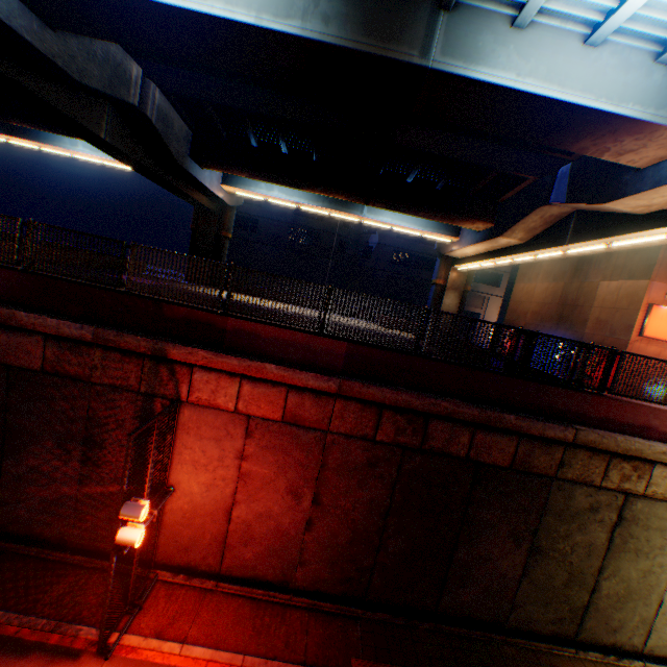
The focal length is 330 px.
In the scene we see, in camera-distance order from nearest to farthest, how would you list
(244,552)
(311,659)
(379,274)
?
(311,659), (244,552), (379,274)

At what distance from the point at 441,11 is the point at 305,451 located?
1099cm

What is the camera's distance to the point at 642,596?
920 centimetres

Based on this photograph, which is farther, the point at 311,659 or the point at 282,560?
the point at 282,560

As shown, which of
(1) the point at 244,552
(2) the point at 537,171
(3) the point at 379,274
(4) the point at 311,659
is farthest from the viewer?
(3) the point at 379,274

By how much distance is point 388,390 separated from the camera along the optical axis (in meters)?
8.18

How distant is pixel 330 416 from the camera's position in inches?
332

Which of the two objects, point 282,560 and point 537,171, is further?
point 537,171

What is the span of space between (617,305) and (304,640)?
20308 millimetres

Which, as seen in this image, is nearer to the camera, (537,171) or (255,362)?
(255,362)

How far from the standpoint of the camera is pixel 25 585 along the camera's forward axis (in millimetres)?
7957

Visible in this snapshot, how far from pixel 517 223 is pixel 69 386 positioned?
1906 cm

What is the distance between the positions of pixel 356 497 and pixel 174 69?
18866mm

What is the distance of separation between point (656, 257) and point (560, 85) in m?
13.1

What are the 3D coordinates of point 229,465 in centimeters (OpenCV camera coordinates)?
(-269, 342, 865)

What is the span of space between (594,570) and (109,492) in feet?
43.1

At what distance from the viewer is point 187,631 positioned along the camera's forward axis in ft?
25.4

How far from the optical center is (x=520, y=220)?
1630 cm

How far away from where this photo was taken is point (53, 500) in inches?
344

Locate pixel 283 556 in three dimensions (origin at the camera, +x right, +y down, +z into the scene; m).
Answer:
(-1.33, 5.99, 8.98)

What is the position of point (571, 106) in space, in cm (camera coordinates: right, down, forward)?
(579, -551, 810)

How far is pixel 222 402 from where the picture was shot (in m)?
8.38

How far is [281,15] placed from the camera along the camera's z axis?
770cm
